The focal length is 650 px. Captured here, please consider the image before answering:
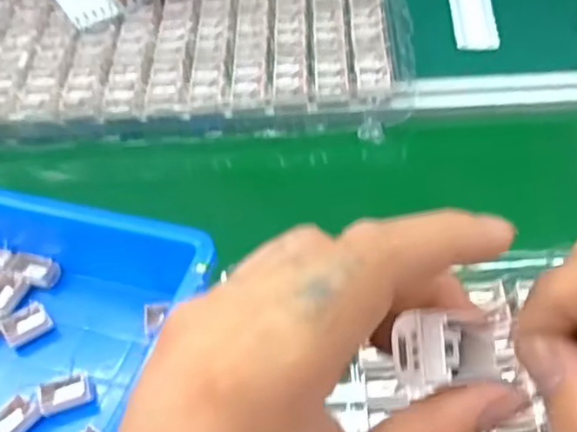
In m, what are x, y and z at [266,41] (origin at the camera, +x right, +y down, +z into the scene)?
(-0.018, -0.180, 0.727)

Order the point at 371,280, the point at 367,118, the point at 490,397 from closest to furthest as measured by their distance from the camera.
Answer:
the point at 371,280, the point at 490,397, the point at 367,118

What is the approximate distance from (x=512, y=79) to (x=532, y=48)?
5.80 inches

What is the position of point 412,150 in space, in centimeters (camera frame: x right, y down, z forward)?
(13.9, -6.8, 71.1)

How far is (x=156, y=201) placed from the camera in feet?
2.371

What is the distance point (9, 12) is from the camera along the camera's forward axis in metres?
0.806

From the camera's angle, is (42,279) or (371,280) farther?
(42,279)

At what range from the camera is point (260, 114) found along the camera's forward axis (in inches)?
25.93

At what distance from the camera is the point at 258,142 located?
0.656 meters

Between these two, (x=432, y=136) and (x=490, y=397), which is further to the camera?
(x=432, y=136)

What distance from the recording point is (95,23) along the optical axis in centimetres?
75.6

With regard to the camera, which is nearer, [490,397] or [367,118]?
[490,397]

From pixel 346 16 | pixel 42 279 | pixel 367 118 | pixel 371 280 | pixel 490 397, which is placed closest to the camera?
pixel 371 280

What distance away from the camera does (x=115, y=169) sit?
689 millimetres

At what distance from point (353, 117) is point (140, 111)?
20.9 centimetres

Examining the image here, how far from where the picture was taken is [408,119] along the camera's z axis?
0.659 meters

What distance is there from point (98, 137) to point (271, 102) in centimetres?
17.3

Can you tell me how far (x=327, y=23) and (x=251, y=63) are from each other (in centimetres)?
10.8

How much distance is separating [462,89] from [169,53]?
0.307 m

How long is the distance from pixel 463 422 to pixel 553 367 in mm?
31

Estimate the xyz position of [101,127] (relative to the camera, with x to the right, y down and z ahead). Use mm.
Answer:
(-177, -81, 669)

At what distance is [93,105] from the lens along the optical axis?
67.4cm

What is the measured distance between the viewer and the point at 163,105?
2.215ft
